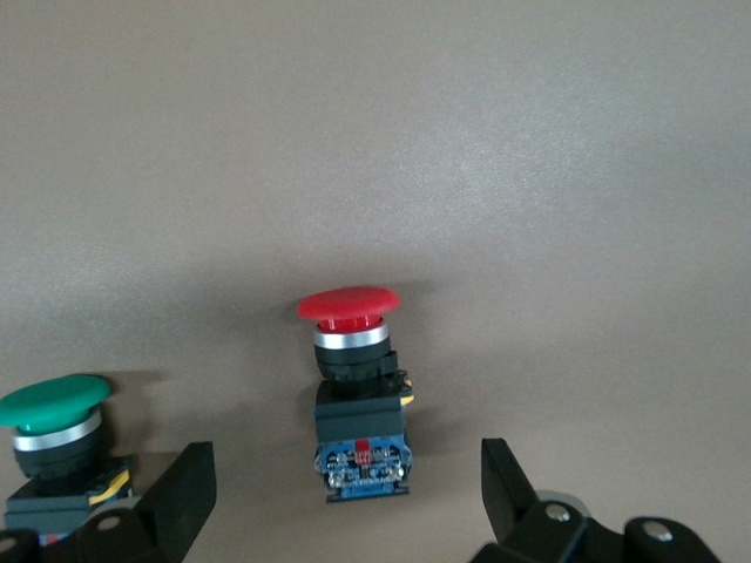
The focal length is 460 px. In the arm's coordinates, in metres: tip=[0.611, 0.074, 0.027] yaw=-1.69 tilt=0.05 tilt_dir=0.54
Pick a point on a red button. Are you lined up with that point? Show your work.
Red button: pixel (349, 386)
Spot straight below the gripper: (349, 441)
Gap right in the image ≈ 0.000 m
Gap up in the image ≈ 0.020 m
Image right, in the arm's axes = (cos(yaw), sin(yaw)) = (cos(-1.69), sin(-1.69)) = (-0.119, -0.993)
Image up, in the arm's axes = (-sin(yaw), cos(yaw)) = (0.993, -0.119)
Move = gap right · image right + gap up · image up = 0.000 · (-0.119, -0.993) + 0.020 · (0.993, -0.119) = (0.020, -0.002) m
Goal = tip + move = (0.611, 0.074) + (0.020, -0.002) = (0.631, 0.072) m
Length of the move = √(0.020² + (-0.002)²) = 0.02010 m
Lined up (within 0.02 m)? 0.02010 ≥ 0.02, so no
